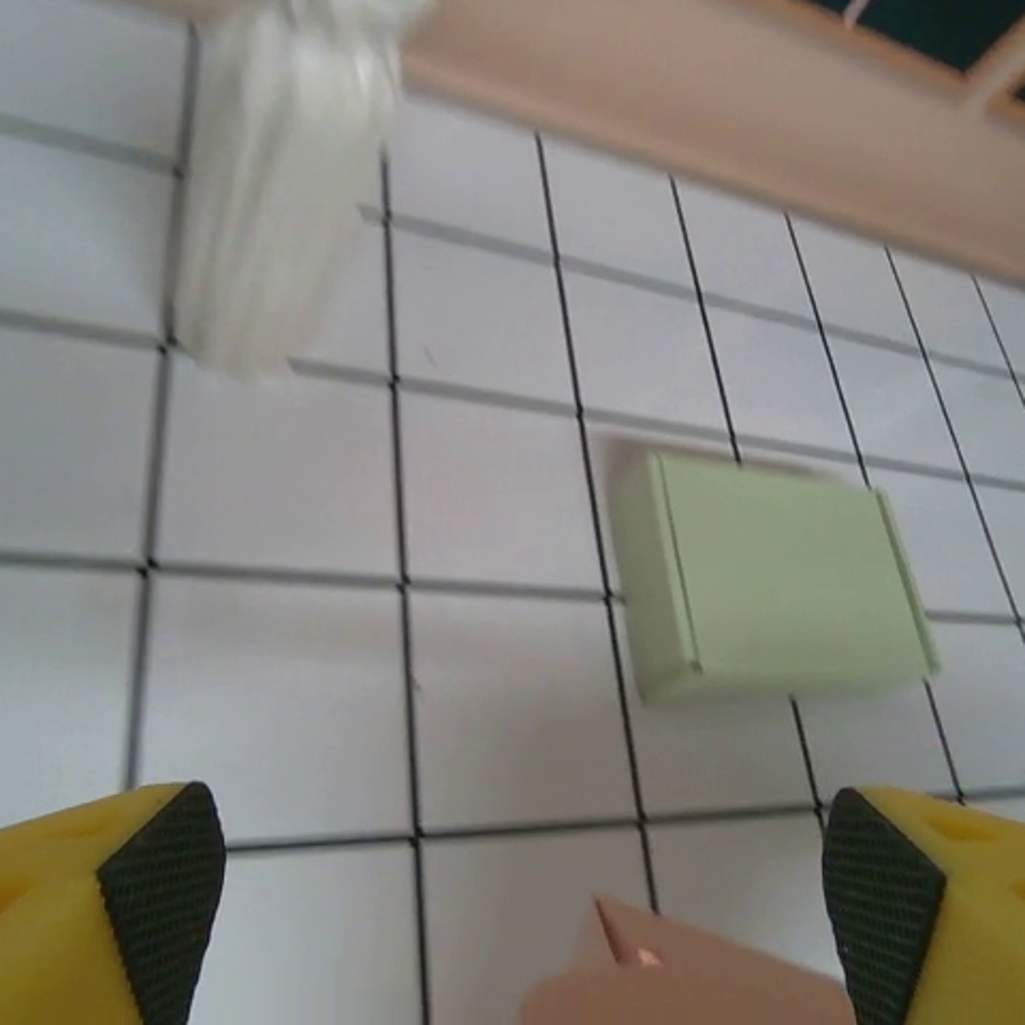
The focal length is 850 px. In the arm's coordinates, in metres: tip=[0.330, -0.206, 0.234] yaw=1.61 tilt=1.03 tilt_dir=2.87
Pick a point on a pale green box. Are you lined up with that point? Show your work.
Pale green box: at (771, 579)
Spot straight below the gripper: (201, 917)
Gap right in the image: about 0.220 m
Gap up in the image: about 0.144 m
Image right, in the arm's axes = (cos(yaw), sin(yaw)) = (cos(1.61), sin(1.61)) = (-0.039, 0.999)
Image up, in the arm's axes = (-sin(yaw), cos(yaw)) = (-0.999, -0.039)
Move = gap right * image right + gap up * image up = 0.220 * (-0.039, 0.999) + 0.144 * (-0.999, -0.039) = (-0.152, 0.214) m
Target = tip + move = (0.330, -0.206) + (-0.152, 0.214) = (0.178, 0.008) m
Distance to move = sqrt((-0.152)^2 + 0.214^2) = 0.262 m
Lined up (within 0.02 m)? 0.262 >= 0.02, so no
